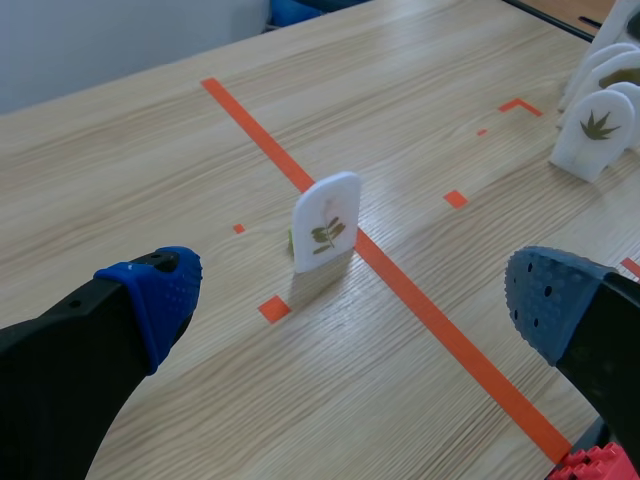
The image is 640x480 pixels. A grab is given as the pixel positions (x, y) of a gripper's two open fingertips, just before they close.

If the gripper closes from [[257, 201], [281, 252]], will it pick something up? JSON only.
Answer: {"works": false, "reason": "misses"}

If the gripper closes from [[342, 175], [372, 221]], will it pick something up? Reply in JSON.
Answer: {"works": true}

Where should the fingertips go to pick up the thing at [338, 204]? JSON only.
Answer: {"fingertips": [[282, 228], [366, 191]]}

